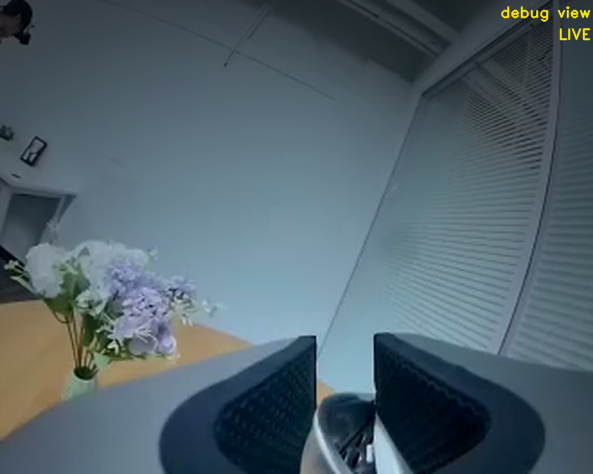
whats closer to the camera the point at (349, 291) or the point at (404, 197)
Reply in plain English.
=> The point at (404, 197) is the nearer one.
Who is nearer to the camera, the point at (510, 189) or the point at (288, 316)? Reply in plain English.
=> It's the point at (510, 189).
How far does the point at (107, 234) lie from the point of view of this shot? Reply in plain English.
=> It's about 4.9ft away.
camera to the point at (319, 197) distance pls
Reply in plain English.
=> 5.3ft.
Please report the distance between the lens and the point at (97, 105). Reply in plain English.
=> 4.7ft, roughly.
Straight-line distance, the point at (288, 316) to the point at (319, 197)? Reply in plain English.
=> Close to 2.4ft.
